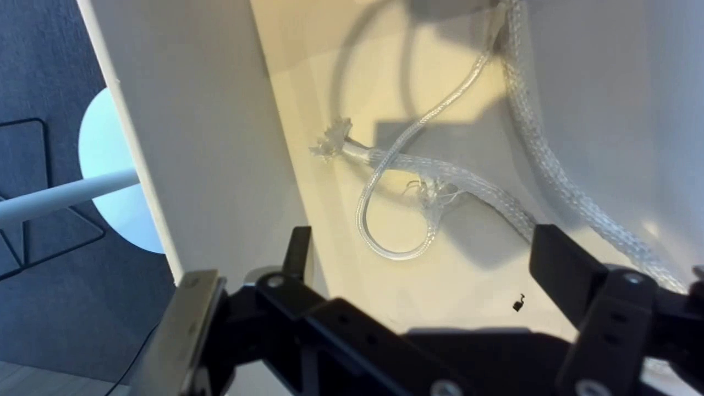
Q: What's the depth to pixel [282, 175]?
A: Approximately 34.1 cm.
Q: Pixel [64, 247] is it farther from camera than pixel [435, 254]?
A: Yep.
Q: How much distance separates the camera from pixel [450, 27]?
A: Approximately 28.7 cm.
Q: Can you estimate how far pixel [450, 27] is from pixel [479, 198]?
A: Approximately 12.6 cm.
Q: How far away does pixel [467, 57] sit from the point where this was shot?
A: Approximately 28.9 cm.
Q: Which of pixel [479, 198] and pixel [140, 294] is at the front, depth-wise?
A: Pixel [479, 198].
